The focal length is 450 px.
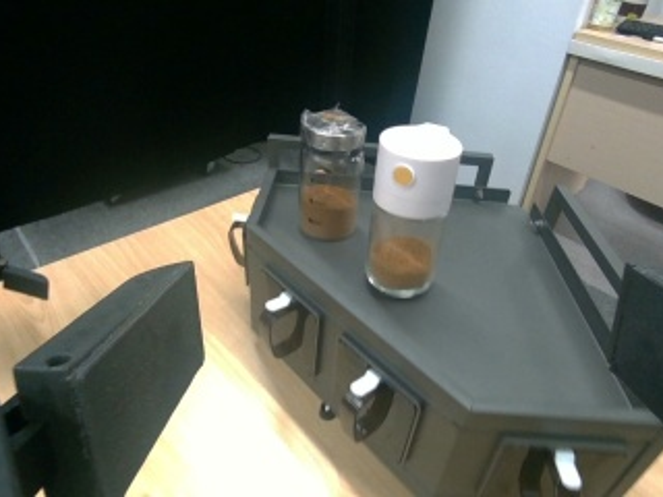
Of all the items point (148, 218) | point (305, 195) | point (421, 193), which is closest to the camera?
point (421, 193)

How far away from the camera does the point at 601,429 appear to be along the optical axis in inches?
10.32

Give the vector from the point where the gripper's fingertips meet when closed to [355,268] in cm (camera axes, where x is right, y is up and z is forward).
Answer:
(0.6, -1.2, 31.2)

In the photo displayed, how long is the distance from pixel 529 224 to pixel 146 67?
1556 mm

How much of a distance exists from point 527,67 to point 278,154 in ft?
4.61

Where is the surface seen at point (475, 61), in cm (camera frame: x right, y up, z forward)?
(56.6, 73.5, 172.7)

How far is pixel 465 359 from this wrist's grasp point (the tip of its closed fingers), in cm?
26.1

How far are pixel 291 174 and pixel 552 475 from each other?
15.68 inches

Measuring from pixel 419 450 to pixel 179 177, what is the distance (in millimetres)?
1831

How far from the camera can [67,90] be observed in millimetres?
1514

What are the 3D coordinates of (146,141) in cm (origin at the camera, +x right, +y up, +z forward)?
(-69.7, 40.3, 175.5)

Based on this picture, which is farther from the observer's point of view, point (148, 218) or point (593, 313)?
point (148, 218)

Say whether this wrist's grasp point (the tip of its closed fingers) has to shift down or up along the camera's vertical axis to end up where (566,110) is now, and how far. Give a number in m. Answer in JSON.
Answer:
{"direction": "up", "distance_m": 0.489}

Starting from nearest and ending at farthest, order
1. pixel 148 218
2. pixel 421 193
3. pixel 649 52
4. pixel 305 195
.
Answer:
pixel 421 193, pixel 305 195, pixel 649 52, pixel 148 218

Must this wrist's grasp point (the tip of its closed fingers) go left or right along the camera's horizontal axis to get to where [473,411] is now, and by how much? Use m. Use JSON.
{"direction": "right", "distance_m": 0.067}

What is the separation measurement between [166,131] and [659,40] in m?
1.74

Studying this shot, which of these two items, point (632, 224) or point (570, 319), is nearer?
point (570, 319)

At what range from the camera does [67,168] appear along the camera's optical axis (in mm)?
1626

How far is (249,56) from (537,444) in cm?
189.2

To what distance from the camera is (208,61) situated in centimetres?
176.4

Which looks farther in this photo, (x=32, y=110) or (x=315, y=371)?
(x=32, y=110)

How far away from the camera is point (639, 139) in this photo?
137.1 centimetres

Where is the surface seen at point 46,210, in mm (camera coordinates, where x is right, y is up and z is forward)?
(-997, 135, 1652)

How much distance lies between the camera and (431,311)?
1.252ft

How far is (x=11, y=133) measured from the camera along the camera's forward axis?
1.47 meters

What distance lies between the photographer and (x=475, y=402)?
26.3 centimetres

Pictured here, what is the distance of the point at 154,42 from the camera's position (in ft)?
5.29
